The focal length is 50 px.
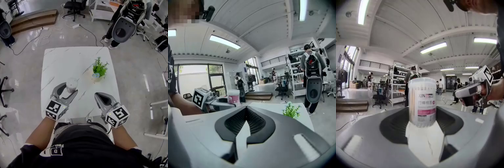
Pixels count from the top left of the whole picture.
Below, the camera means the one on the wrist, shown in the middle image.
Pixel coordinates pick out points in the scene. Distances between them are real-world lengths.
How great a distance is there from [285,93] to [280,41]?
9.106ft

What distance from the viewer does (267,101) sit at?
214.4cm

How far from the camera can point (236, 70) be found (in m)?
3.58

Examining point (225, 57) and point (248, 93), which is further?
point (248, 93)

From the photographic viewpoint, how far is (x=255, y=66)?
534.0 cm

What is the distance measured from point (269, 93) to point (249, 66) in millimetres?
3445

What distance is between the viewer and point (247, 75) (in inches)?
174.76

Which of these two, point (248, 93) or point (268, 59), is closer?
point (248, 93)

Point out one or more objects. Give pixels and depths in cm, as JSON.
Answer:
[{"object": "container", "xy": [233, 97], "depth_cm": 18.5}]

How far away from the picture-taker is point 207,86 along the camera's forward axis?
2072 millimetres

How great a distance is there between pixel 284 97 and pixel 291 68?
132.8 cm

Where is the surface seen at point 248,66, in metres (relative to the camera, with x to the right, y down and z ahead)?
(-0.340, -1.803, 4.862)

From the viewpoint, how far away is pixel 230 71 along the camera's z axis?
10.237 ft

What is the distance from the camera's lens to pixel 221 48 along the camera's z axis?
66.79 inches

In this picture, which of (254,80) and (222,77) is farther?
(254,80)

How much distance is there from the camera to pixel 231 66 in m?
3.22

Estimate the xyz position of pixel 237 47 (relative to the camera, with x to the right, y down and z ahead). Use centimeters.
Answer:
(-57.2, -147.2, 165.9)

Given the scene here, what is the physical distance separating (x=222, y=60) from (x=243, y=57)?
145.7 cm
